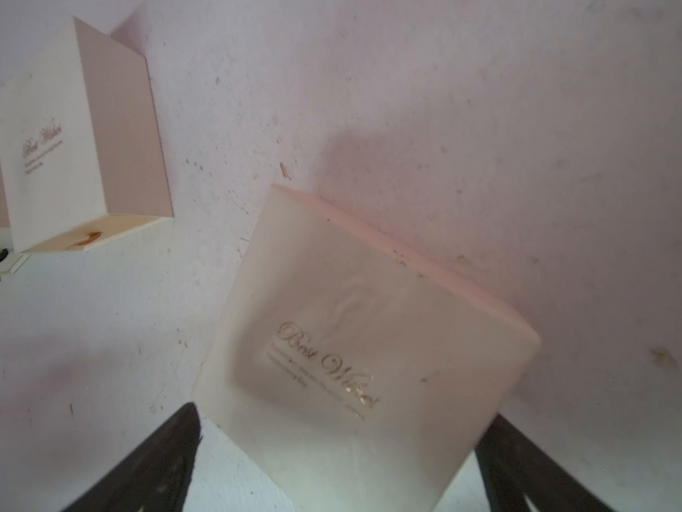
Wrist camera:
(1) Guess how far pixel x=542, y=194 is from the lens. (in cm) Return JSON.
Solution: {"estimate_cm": 10}
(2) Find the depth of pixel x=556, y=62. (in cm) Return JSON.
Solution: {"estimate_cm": 10}
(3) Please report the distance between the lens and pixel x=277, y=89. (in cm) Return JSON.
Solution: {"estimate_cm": 14}
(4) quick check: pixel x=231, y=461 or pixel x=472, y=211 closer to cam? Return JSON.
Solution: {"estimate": "pixel x=472, y=211"}
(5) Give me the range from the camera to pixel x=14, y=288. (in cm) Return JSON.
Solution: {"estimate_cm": 24}
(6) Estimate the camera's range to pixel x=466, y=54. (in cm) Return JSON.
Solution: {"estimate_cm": 11}
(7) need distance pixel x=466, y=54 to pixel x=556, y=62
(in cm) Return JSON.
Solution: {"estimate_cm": 3}
